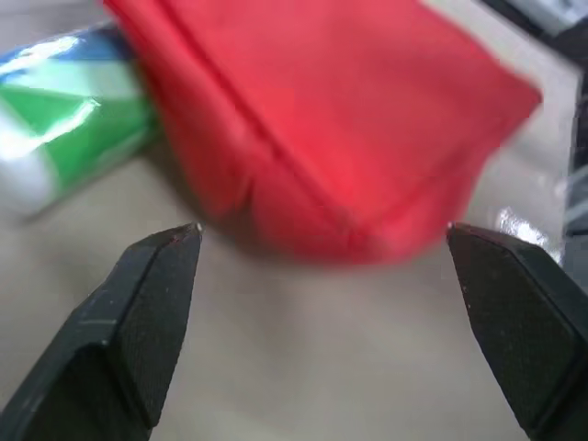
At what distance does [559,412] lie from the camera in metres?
0.061

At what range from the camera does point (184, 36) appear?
0.421 feet

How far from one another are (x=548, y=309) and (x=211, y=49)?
0.125 meters

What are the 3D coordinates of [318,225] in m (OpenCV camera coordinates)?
(0.008, 0.001, 0.119)

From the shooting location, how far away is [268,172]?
11.9cm

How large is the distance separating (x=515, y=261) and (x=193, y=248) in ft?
0.244

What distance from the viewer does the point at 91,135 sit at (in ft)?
0.439

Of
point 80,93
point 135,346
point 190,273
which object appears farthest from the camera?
point 80,93

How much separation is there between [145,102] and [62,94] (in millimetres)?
30

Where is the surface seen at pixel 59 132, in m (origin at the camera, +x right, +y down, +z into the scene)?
(-0.082, -0.031, 0.125)

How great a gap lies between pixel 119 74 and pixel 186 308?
106 mm

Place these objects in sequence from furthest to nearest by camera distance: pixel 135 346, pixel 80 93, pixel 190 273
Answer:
pixel 80 93, pixel 190 273, pixel 135 346

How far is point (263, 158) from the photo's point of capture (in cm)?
11.9

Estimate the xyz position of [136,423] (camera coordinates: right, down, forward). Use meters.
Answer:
(-0.029, 0.037, 0.065)

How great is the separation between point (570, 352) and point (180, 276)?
2.96 inches

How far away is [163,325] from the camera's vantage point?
72 millimetres

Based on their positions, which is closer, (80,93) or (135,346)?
(135,346)

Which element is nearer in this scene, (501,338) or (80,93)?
(501,338)

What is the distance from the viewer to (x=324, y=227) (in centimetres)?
11.8

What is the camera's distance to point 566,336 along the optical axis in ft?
0.189

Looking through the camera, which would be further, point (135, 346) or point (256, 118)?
point (256, 118)

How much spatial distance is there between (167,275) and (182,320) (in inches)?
0.61

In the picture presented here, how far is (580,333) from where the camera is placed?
0.183 ft
